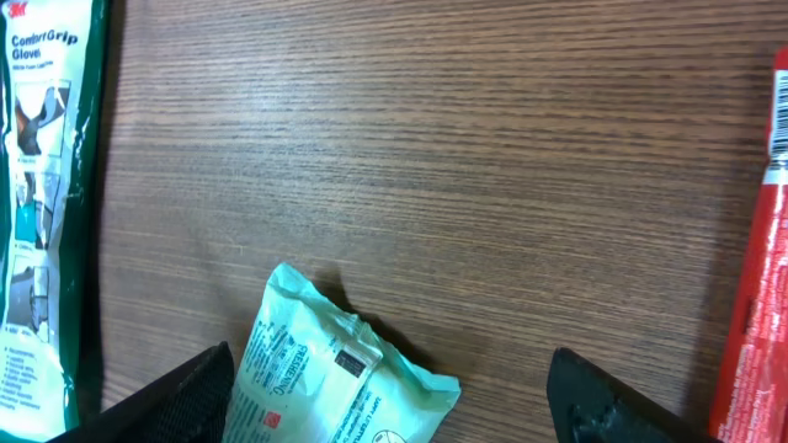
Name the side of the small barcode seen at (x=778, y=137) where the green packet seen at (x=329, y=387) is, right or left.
left
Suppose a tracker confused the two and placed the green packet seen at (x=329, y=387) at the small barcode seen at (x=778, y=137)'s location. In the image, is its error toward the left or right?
right
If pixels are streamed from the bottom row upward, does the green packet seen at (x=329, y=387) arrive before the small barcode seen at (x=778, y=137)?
yes
